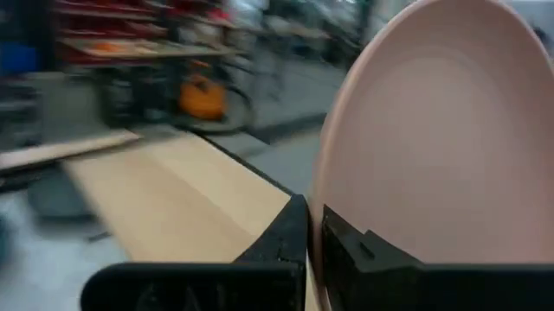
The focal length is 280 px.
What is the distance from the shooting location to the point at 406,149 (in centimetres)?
14.1

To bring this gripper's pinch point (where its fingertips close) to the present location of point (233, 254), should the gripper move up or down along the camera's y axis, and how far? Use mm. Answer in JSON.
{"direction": "down", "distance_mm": 73}

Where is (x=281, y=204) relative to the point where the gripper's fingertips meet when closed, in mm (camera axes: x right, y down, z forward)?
(-6, 39, 229)

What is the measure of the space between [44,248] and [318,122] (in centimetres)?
315.4

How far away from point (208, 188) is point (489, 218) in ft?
0.904

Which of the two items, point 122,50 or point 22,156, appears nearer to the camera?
point 22,156

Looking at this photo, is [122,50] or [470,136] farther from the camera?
[122,50]

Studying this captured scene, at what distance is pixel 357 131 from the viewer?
0.414 ft

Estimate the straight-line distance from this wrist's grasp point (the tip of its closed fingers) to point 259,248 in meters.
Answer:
0.047

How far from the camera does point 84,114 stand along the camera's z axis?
2689 mm

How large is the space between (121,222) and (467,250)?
287 millimetres

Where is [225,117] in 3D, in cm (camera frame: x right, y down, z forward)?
(-57.6, -43.8, 307.4)

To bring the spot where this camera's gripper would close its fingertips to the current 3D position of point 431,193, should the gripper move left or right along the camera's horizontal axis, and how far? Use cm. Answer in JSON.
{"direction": "right", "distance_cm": 7.1}

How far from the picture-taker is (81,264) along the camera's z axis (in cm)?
39.2

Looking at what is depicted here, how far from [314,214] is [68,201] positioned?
1.819 ft

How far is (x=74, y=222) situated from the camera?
0.454 m

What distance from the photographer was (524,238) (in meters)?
0.164

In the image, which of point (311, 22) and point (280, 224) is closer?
point (280, 224)

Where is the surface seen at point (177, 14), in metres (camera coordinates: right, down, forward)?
(-1.176, -1.664, 3.234)

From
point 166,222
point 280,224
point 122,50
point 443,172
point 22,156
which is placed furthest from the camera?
point 122,50

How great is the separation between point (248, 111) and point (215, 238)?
3015 millimetres

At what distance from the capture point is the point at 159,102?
2.838 m

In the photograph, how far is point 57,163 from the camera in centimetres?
57.0

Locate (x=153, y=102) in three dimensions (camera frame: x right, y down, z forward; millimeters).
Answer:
(-1243, -546, 2786)

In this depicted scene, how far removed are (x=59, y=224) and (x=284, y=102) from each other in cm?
349.2

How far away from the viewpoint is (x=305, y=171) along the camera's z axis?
2.357m

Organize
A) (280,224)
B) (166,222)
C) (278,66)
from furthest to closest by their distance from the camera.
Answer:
(278,66)
(166,222)
(280,224)
